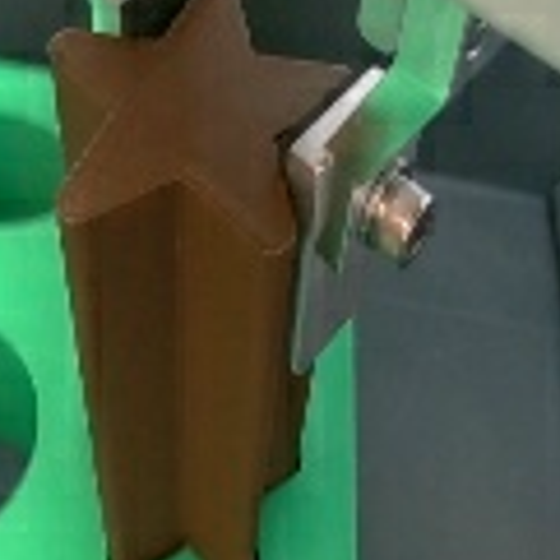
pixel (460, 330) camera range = 293 mm
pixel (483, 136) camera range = 325 mm
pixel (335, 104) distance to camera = 122 mm
